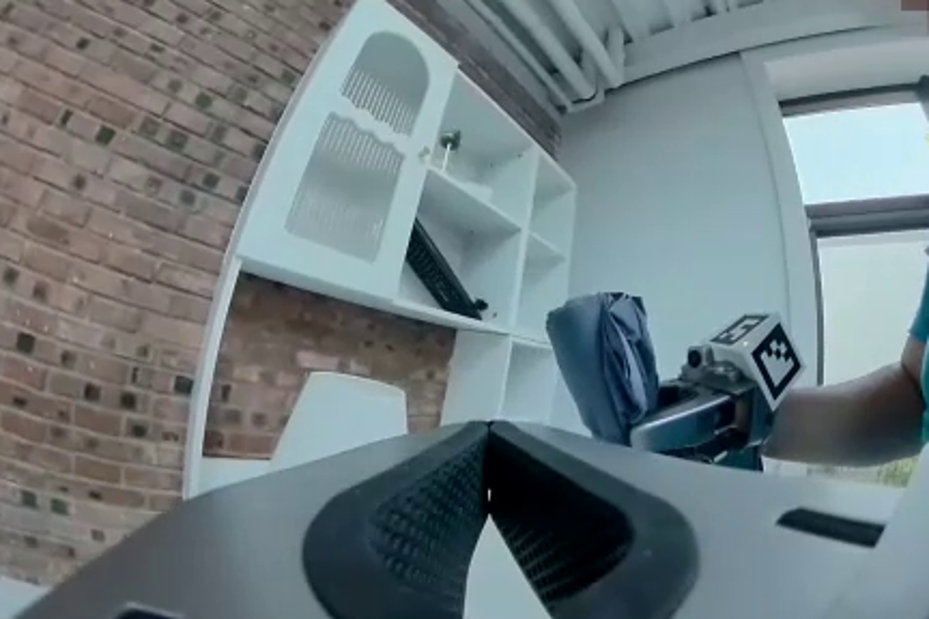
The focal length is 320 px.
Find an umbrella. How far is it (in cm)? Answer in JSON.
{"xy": [607, 362], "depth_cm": 23.2}
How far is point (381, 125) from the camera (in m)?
0.617
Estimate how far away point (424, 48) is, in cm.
70.3
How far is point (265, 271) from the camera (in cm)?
57.0
